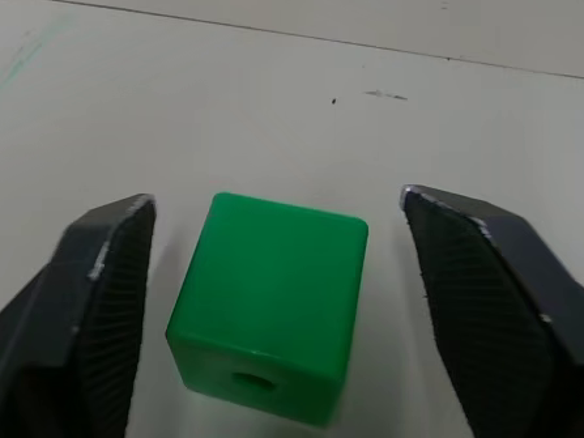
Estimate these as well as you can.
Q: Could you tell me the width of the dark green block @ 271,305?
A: roughly 2.8cm
